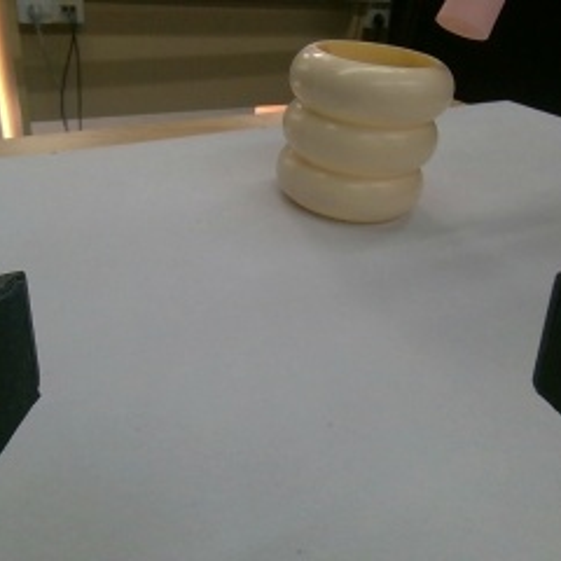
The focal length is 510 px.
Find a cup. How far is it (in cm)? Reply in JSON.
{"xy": [365, 129], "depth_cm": 30.4}
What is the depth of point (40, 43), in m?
1.386
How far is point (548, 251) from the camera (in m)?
0.333
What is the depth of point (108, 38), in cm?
144.8
